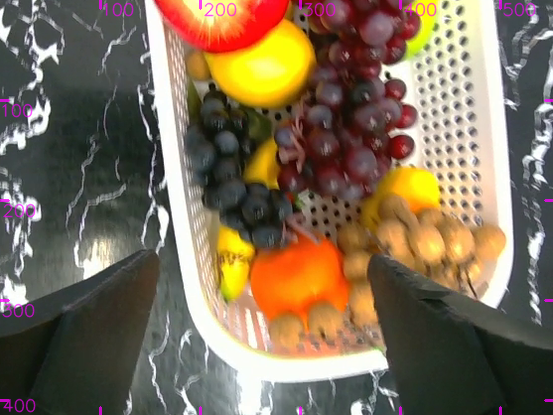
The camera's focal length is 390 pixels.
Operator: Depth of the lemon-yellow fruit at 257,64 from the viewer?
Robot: Roughly 26.9 cm.
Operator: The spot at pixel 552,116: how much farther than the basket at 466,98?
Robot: Roughly 9.6 cm.
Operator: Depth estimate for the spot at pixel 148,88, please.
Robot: Roughly 31.5 cm.
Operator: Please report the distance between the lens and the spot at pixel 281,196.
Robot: Roughly 25.3 cm.
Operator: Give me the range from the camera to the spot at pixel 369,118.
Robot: Roughly 24.1 cm.
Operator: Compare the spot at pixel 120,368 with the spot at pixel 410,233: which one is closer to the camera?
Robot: The spot at pixel 120,368.
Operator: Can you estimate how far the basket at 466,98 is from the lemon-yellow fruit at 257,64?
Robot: Roughly 16.6 cm.
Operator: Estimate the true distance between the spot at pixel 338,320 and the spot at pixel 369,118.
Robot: Roughly 12.9 cm.
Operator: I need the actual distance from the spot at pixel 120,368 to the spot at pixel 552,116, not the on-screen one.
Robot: Roughly 46.0 cm.
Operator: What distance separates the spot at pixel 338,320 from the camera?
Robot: Roughly 25.0 cm.
